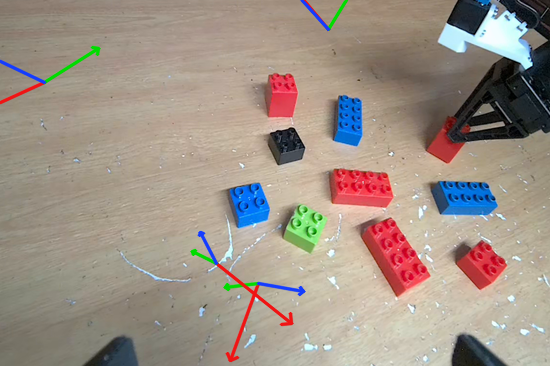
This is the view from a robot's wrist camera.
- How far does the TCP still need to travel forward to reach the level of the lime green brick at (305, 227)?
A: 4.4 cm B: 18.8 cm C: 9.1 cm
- B
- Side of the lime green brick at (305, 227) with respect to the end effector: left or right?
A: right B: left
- A
